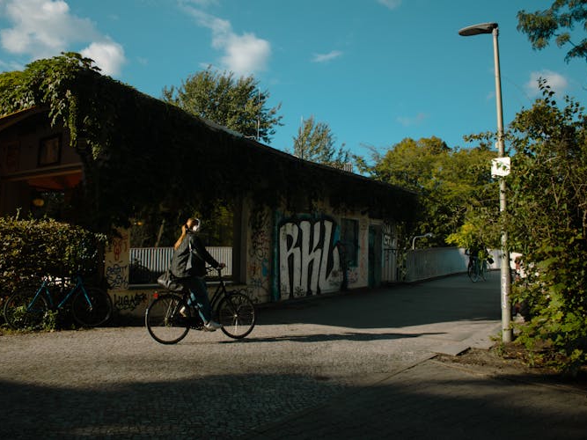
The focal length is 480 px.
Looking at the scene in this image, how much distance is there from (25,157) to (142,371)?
25.3 feet

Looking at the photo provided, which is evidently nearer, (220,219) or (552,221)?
(552,221)

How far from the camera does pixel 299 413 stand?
4171 millimetres

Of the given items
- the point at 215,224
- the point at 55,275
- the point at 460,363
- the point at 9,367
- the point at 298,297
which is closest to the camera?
the point at 9,367

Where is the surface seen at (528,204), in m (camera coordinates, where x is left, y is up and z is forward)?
(-3.04, 0.20, 6.26)

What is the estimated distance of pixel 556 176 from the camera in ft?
20.4

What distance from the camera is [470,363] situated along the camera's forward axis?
20.2 ft

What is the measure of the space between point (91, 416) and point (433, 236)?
59.2 ft

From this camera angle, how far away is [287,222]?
1276cm

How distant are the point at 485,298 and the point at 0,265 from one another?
12.3 meters

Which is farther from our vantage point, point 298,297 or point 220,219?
point 298,297

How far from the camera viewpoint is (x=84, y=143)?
8070 millimetres

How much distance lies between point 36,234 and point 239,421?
5320mm

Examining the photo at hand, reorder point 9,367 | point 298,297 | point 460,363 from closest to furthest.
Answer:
1. point 9,367
2. point 460,363
3. point 298,297

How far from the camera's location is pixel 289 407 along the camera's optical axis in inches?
169

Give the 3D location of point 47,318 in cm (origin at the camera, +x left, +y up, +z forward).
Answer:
(385, -154, 739)

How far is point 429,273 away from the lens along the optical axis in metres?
20.8

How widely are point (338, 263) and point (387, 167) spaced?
15.4 m

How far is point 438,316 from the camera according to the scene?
10.6m

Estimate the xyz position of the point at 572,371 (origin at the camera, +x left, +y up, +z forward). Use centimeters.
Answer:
(-299, -163, 519)

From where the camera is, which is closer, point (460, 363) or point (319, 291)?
point (460, 363)

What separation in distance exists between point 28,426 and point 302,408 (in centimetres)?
222

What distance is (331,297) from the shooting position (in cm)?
1373
